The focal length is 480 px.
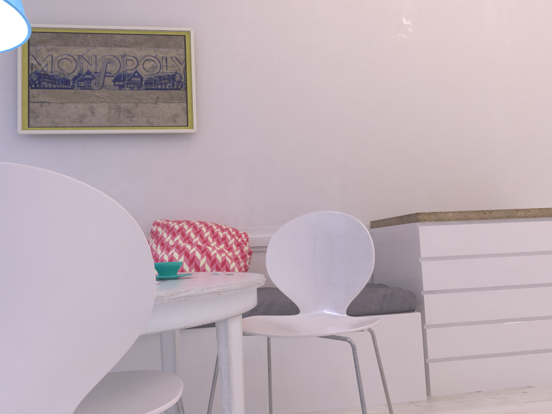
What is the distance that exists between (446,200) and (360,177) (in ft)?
1.91

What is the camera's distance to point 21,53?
266cm

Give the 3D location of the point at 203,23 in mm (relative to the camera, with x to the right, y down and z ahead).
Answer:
(-441, -1115, 2905)

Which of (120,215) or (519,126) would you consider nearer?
(120,215)

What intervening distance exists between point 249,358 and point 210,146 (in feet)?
4.32

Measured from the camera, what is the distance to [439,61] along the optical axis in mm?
3119

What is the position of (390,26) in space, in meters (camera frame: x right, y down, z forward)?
(0.74, -1.17, 3.09)

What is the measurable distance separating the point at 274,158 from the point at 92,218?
7.23 ft

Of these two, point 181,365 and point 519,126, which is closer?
point 181,365

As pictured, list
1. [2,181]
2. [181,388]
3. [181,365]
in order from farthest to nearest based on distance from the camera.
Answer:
[181,365], [181,388], [2,181]

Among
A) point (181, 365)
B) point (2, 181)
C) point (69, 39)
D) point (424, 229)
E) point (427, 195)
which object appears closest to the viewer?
point (2, 181)

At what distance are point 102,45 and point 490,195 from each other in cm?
255

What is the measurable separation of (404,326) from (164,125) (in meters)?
1.69

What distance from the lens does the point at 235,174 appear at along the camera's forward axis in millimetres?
2846

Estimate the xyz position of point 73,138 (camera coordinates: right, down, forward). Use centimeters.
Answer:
(-116, -39, 272)

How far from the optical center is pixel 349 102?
300cm

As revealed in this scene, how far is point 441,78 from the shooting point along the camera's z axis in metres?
3.11

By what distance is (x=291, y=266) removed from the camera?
1.89m

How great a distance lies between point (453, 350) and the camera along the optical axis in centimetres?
222

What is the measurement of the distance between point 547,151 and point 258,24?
6.79 feet

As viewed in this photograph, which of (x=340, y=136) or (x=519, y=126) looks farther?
(x=519, y=126)

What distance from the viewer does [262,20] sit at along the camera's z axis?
9.72 ft

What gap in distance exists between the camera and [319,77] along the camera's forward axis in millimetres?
2983
